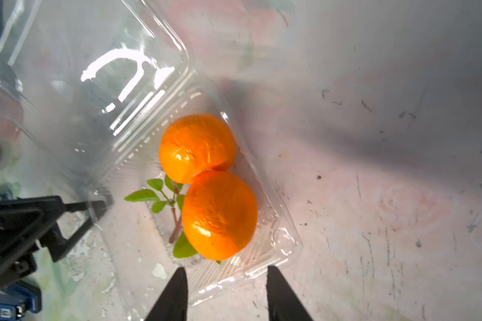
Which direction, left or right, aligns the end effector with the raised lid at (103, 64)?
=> left
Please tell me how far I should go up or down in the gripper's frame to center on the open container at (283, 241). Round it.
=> 2 in down
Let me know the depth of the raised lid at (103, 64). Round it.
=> 11 in
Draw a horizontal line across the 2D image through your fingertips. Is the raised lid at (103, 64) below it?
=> no
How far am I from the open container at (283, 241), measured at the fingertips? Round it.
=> 4 in
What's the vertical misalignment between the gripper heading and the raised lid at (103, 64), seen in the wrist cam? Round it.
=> 3 in up
